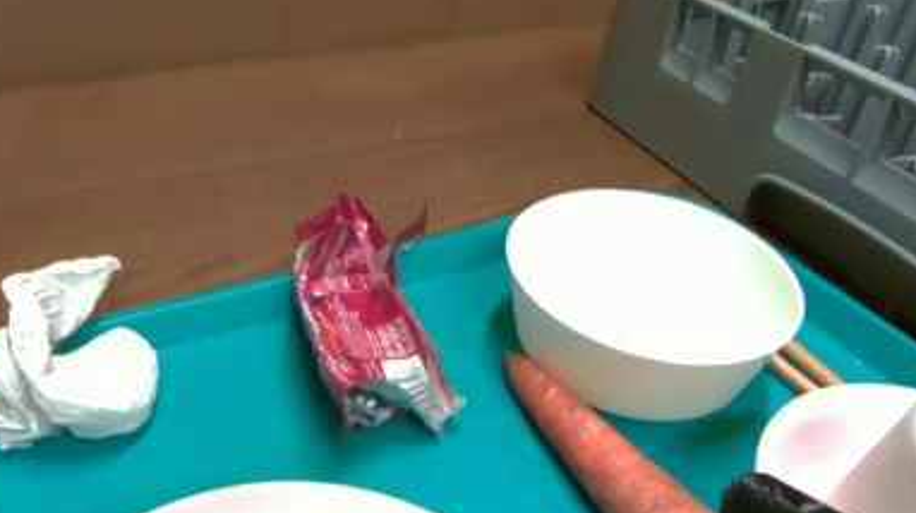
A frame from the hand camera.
1. If the image were rotated by two quarter turns, would the bowl at (660, 300) sit on the left or right?
Left.
2. To move the bowl at (660, 300) toward the frame edge it is already nearest, should the wrist yaw right or left?
Left.
